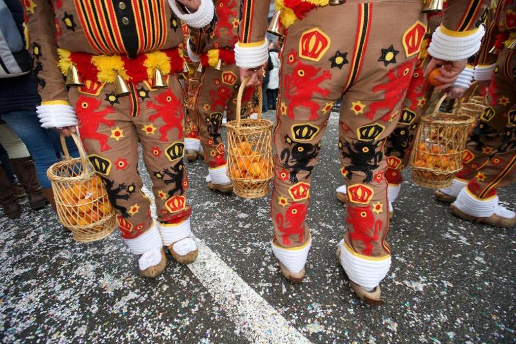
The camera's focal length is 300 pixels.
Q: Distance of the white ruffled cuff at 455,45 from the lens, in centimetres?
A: 96.4cm
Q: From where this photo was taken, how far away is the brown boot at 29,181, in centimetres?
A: 181.3cm
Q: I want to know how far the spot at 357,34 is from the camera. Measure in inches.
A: 32.2in
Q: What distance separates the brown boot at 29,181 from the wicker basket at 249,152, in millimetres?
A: 1405mm
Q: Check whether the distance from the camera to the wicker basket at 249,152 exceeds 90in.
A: no
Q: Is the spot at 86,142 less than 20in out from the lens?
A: no
